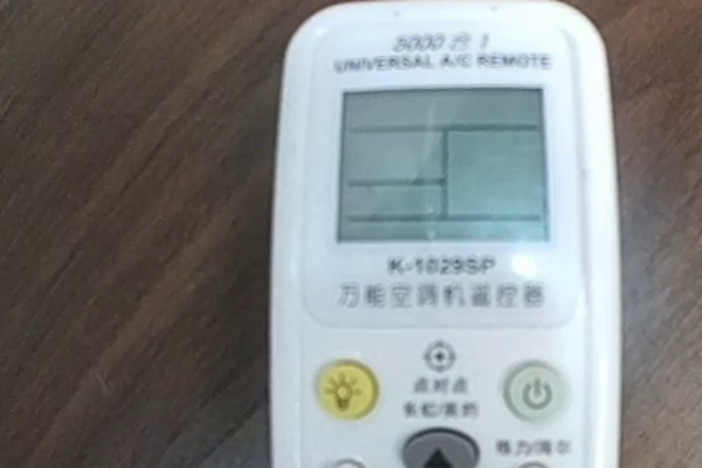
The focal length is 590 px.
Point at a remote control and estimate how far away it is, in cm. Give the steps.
Pixel: (446, 332)
Endpoints: (271, 349), (619, 349)
Size in the image = 619 - 271 = 348 px
True size ≈ 4.7 cm
Distance = focal length · true size / size in the image = 590 · 4.7 / 348 = 8.0 cm
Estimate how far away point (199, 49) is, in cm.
11.0
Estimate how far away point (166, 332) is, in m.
0.107
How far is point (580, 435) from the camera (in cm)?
7.4
